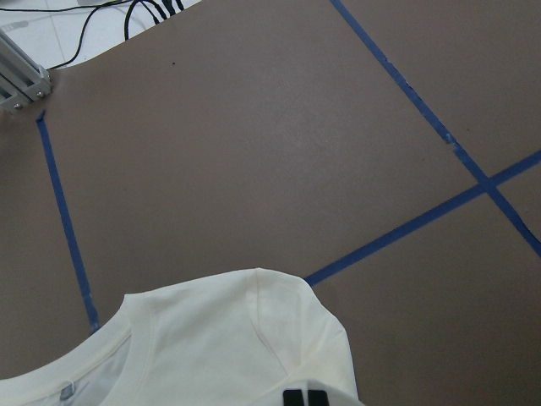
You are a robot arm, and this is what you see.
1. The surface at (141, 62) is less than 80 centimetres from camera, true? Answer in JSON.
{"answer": true}
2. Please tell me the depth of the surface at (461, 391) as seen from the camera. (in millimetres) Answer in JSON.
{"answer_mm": 306}
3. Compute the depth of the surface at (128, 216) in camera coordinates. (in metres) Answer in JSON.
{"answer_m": 0.425}
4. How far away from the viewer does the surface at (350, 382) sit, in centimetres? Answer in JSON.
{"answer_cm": 30.8}
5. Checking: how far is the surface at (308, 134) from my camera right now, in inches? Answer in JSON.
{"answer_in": 16.6}
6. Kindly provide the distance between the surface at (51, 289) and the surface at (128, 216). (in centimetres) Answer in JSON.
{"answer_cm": 10.8}
